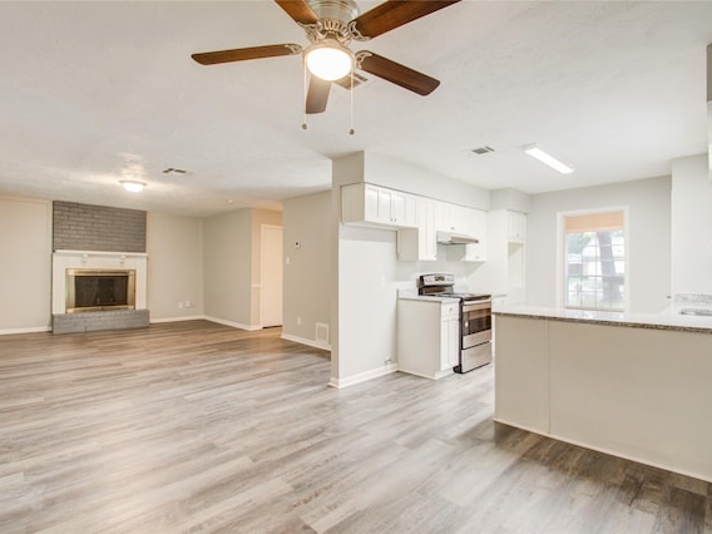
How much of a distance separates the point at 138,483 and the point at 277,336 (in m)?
4.85

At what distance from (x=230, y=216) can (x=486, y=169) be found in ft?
19.7

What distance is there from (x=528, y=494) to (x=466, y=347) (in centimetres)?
265

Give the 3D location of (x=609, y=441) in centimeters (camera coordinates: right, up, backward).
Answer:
(183, -126, -266)

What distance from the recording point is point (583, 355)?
277 cm

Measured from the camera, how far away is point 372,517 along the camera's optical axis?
6.50 feet

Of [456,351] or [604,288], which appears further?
[604,288]

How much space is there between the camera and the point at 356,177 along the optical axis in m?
4.07

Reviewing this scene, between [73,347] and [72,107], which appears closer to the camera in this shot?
[72,107]

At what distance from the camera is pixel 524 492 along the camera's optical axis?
2.21 m

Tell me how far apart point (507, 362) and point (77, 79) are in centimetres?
390

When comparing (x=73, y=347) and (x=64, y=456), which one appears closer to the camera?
(x=64, y=456)

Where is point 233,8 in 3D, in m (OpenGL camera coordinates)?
(-0.60, 1.27, -1.81)

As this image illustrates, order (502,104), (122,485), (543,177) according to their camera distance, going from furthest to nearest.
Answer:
(543,177), (502,104), (122,485)

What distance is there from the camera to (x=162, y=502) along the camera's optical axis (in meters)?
2.11

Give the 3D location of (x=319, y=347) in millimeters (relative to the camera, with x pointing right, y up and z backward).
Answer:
(-615, -1349, -6149)

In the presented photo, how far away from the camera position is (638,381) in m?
2.54

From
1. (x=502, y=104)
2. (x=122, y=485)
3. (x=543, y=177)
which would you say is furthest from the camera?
(x=543, y=177)

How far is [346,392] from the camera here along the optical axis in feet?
13.0

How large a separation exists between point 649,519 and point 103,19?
12.7 ft

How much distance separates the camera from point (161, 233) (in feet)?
29.4

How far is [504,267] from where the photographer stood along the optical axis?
5.91 metres

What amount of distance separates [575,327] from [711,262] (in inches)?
99.1
